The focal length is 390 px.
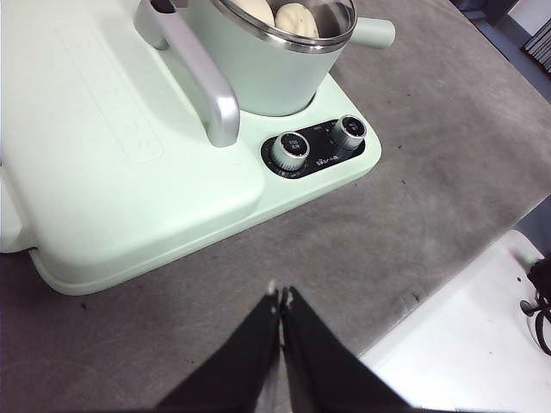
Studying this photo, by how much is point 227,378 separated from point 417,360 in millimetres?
353

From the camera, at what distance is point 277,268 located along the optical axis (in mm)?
375

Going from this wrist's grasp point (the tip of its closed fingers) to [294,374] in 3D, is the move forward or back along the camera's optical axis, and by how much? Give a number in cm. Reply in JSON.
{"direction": "back", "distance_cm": 2.0}

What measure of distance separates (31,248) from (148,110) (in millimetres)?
126

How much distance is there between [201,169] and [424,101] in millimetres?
466

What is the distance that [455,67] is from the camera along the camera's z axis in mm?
727

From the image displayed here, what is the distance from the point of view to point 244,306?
1.127 feet

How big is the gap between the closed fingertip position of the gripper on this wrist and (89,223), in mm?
169

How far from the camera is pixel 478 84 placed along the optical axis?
726mm

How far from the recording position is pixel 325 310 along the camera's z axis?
37.0 cm

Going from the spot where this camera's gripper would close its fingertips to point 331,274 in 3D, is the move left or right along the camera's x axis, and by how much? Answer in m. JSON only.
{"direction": "right", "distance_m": 0.048}

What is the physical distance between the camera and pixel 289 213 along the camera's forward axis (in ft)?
1.355

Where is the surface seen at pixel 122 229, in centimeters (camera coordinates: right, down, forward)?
(-10.0, 1.4, 24.7)

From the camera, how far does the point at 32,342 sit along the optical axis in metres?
0.273

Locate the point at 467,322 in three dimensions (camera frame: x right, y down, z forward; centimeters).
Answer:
(20.0, 12.5, 42.4)

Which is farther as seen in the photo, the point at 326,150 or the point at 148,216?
the point at 326,150

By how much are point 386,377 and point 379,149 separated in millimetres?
232

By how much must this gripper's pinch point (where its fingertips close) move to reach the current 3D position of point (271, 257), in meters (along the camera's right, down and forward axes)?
(-0.011, 0.020, 0.255)

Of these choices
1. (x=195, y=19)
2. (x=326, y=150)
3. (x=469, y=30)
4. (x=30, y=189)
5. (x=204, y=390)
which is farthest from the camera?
(x=469, y=30)

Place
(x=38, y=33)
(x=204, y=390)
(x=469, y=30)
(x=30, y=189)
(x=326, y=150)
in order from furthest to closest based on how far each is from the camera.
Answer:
(x=469, y=30) > (x=326, y=150) > (x=38, y=33) > (x=30, y=189) > (x=204, y=390)

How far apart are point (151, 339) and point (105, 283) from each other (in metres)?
0.065

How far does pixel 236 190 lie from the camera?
0.292 metres

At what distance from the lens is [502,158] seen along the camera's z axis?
625 millimetres

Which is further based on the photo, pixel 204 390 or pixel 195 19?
pixel 195 19

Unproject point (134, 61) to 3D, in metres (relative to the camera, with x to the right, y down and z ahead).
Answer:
(-0.120, -0.118, 0.319)

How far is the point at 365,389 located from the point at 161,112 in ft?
0.910

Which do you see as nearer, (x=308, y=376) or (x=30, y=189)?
(x=308, y=376)
